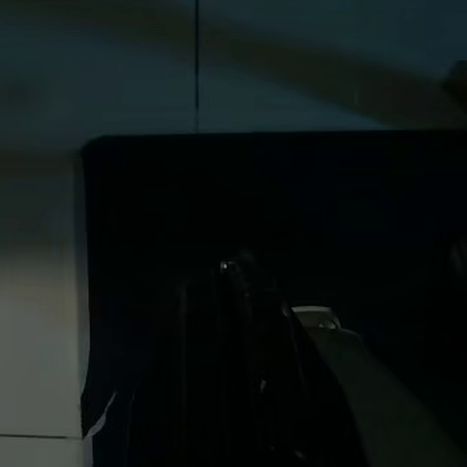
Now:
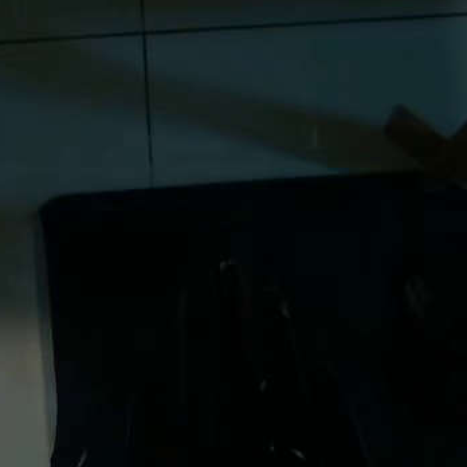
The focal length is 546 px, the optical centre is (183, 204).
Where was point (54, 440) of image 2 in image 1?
[85, 379]
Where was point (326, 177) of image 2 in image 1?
[377, 132]
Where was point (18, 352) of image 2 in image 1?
[53, 291]
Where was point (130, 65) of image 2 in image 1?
[181, 5]
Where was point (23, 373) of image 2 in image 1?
[58, 312]
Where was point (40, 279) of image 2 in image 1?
[79, 220]
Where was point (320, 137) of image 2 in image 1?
[373, 90]
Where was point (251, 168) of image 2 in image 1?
[300, 118]
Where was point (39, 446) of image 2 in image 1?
[71, 383]
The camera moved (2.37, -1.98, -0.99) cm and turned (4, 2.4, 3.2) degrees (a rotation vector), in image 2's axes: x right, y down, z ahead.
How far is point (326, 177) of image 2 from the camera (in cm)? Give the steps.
Match in image 1: (377, 132)
Lens distortion: small
Without the rotation = (377, 132) rotated by (-4, -2.4, -3.2) degrees = (347, 161)
Parallax in x = 347 - 326 = 21 px
Pixels from centre = 347 - 183 = 164 px
Depth = (focal length * move right - pixels from centre * move ahead) / parallax = (546 * 2.37 - 164 * (-0.99)) / 21 = (1294.02 - (-162.36)) / 21 = 1456.38 / 21 = 69.4 cm
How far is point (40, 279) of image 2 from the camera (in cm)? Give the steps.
Match in image 1: (79, 220)
Lens distortion: small
Without the rotation = (79, 220) rotated by (-4, -2.4, -3.2) degrees = (57, 265)
Parallax in x = 57 - 40 = 17 px
Pixels from centre = 57 - 183 = -126 px
Depth = (focal length * move right - pixels from centre * move ahead) / parallax = (546 * 2.37 - (-126) * (-0.99)) / 17 = (1294.02 - 124.74) / 17 = 1169.28 / 17 = 68.8 cm
